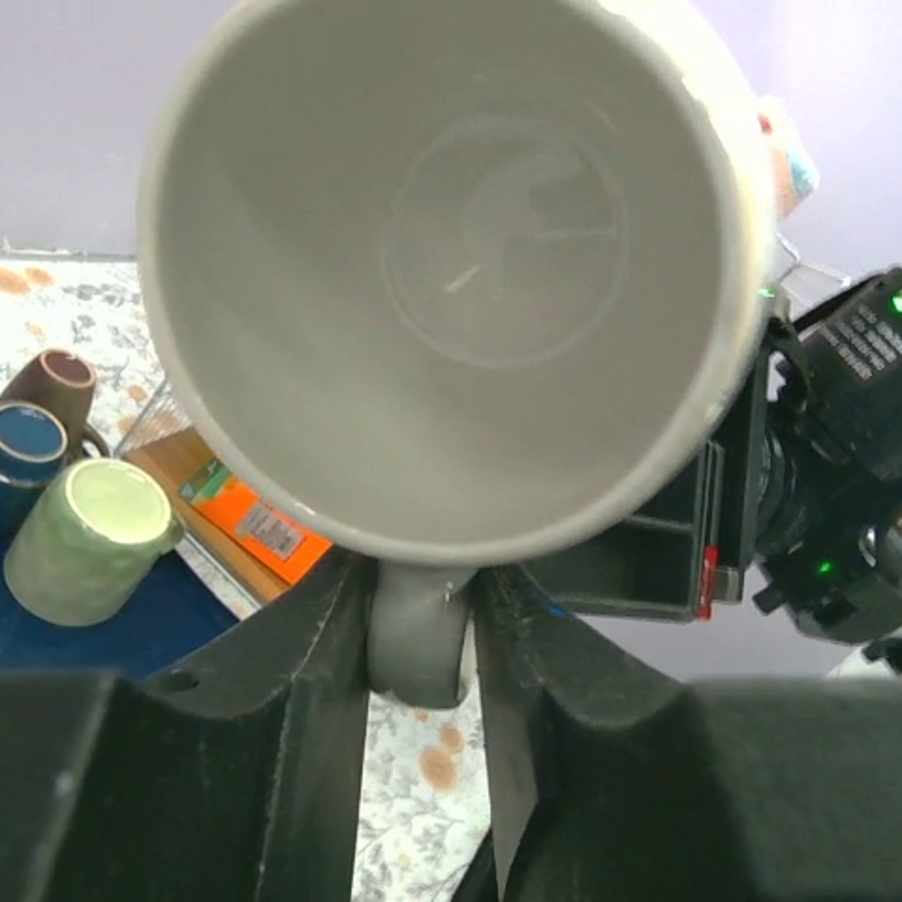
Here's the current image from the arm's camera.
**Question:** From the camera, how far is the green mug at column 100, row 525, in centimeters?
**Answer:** 46.4 cm

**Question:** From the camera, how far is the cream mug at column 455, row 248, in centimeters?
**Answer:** 12.4 cm

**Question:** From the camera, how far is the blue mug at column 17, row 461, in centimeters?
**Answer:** 47.0 cm

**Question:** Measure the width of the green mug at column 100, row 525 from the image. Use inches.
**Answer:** 4.6 in

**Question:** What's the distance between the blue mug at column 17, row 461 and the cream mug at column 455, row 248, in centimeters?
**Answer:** 44.0 cm

